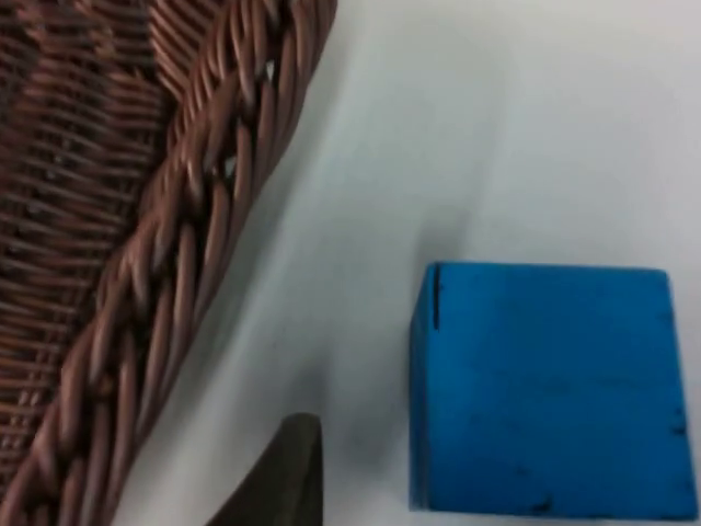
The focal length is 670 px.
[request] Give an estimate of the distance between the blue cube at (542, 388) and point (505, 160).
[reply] Approx. 9.3 cm
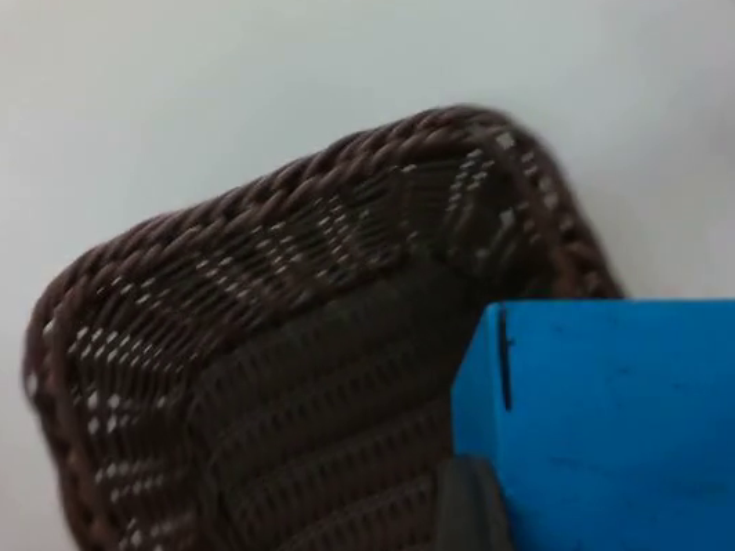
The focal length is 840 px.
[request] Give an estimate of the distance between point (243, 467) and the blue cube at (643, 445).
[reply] Approx. 23.3 cm
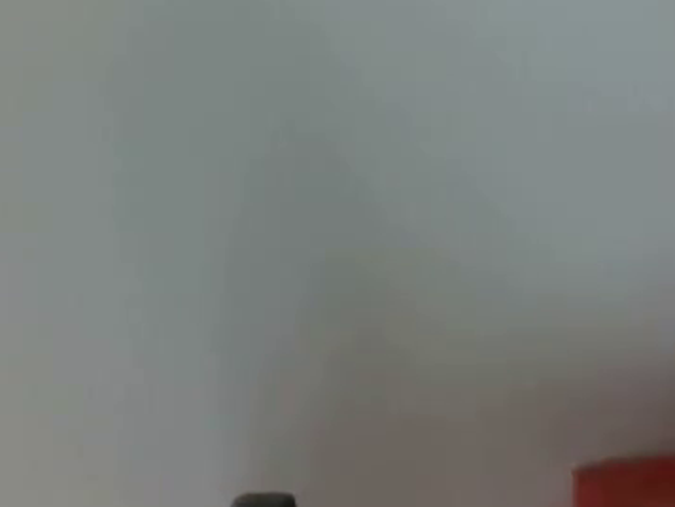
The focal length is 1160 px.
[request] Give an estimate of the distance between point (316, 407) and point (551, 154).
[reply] Approx. 4.4 cm
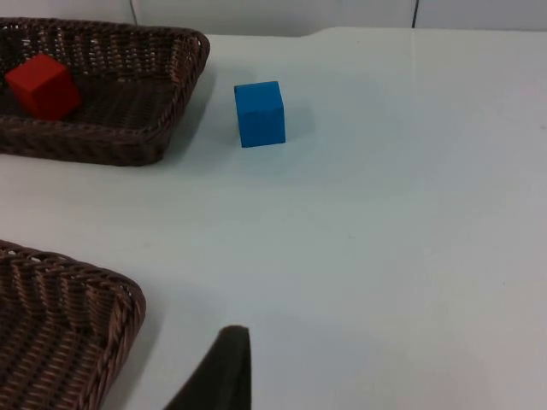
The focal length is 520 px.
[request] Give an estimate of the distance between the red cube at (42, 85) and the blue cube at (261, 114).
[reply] Approx. 23.6 cm
